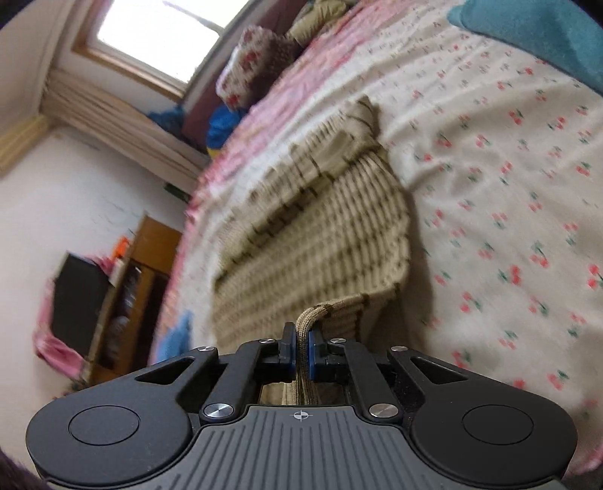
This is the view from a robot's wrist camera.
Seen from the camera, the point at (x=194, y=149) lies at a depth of 87.2 inches.
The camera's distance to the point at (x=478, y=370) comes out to 5.4 inches.
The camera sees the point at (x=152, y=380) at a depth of 2.7 inches.
